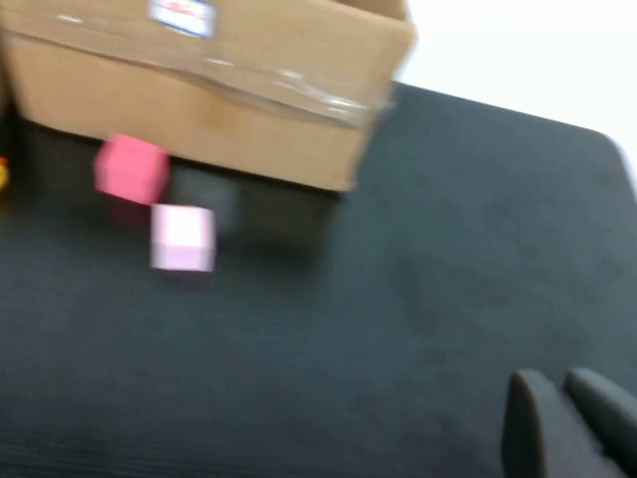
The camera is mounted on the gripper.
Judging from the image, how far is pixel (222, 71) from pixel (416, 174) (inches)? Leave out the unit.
9.8
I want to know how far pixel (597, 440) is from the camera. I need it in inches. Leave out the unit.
3.7
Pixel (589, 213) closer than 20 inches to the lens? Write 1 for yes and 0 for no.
0
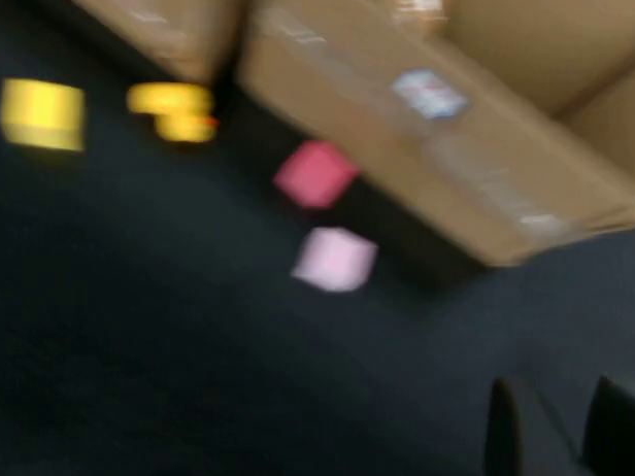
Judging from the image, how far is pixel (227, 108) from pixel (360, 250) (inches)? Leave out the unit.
6.9
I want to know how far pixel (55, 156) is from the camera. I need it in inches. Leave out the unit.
19.3
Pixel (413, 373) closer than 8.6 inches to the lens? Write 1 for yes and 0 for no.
0
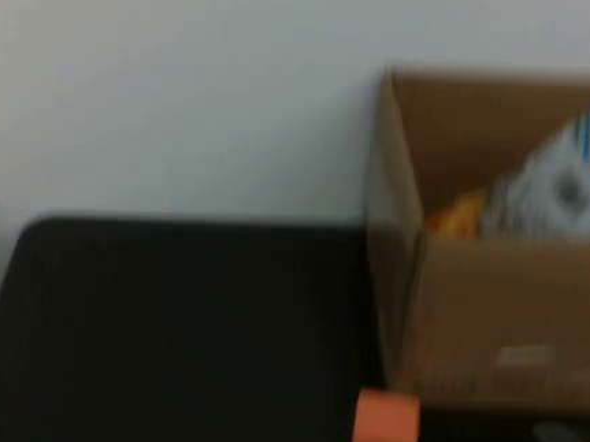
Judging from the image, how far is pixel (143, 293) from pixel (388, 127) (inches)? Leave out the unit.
8.4
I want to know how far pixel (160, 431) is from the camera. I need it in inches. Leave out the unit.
19.7
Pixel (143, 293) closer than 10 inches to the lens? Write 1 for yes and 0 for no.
0
